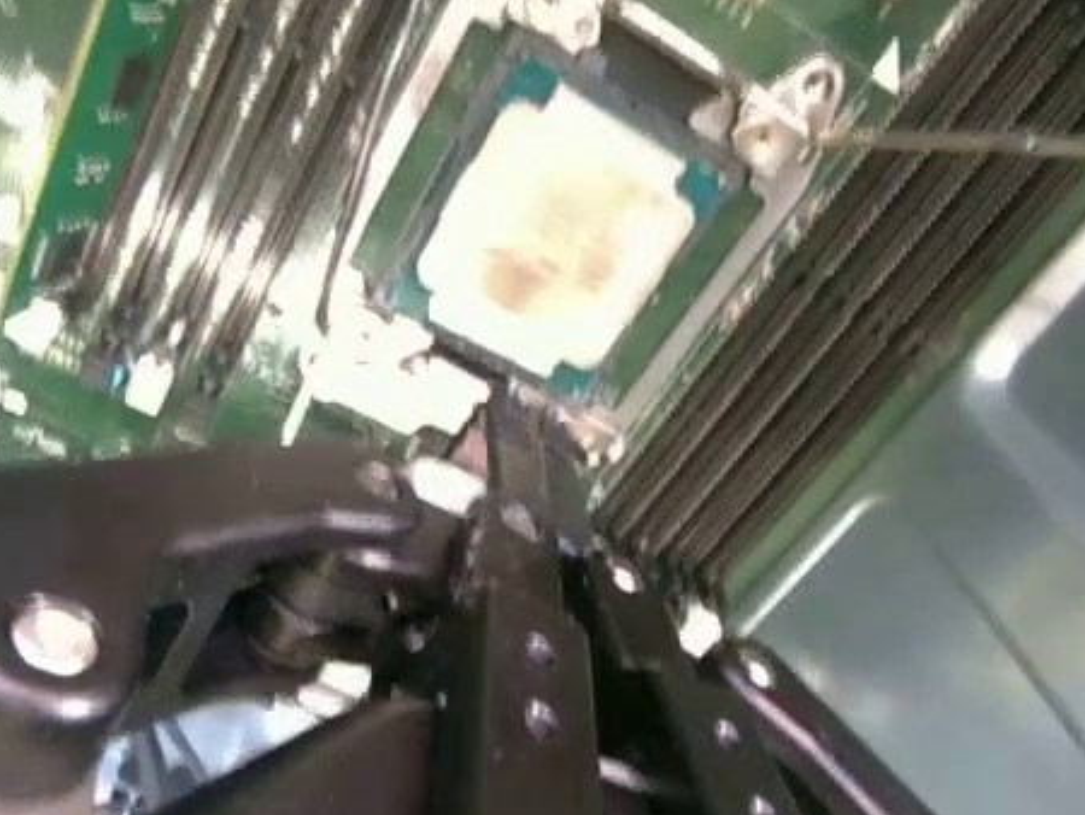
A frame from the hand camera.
Determine whether the cpu is narrower than 2 centimetres. Reply YES or NO.
NO
Estimate depth: the cpu. Roughly is fine. Write numbers in words.
eighteen centimetres
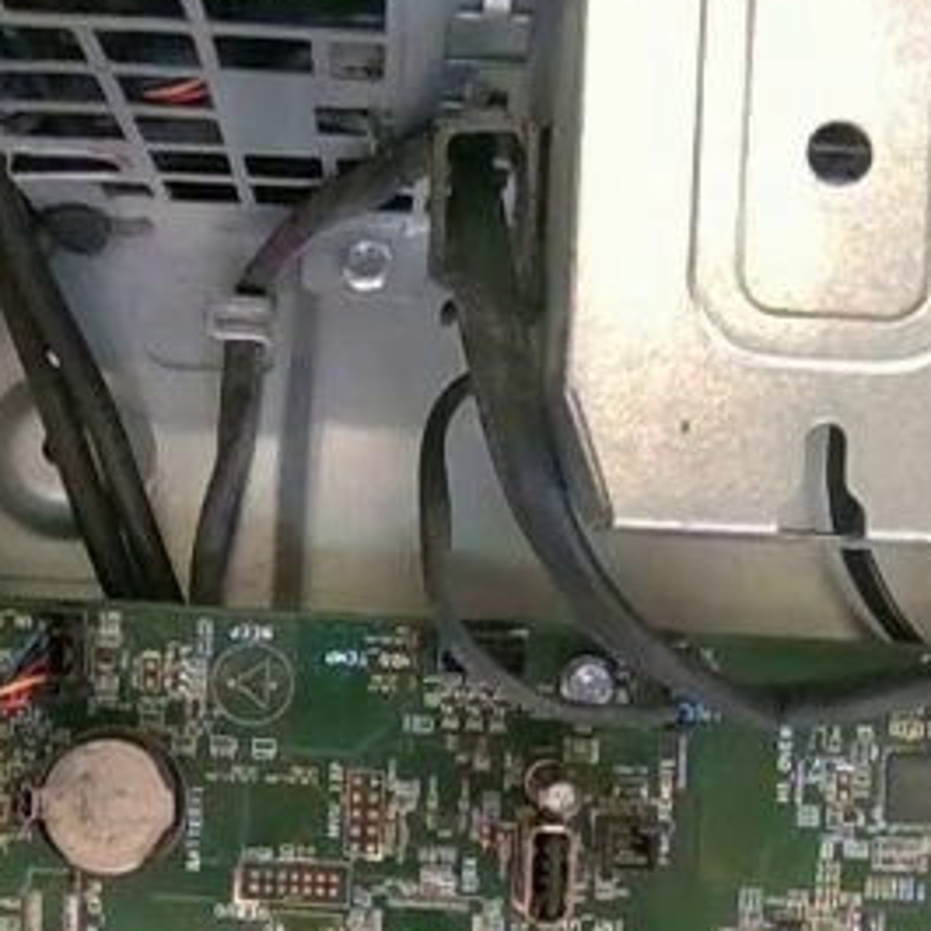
Determine whether the round coin battery is narrower than 5.1 centimetres. Reply YES or NO.
YES
Estimate depth: the metal drive cage. Roughly is fine. Write numbers in words.
thirteen centimetres
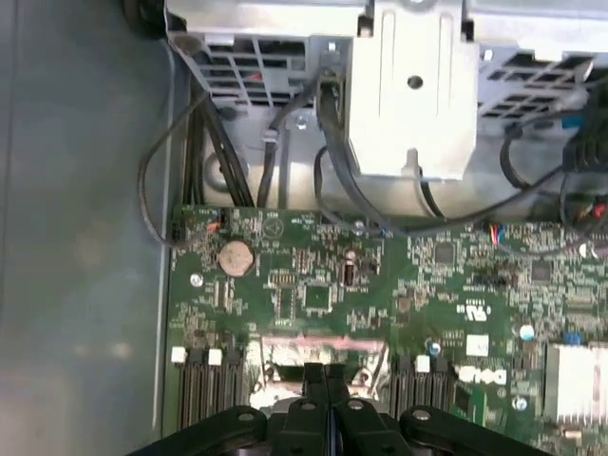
Estimate depth: the pale metal bracket. Roughly is fine. Write numbers in words.
fourteen centimetres
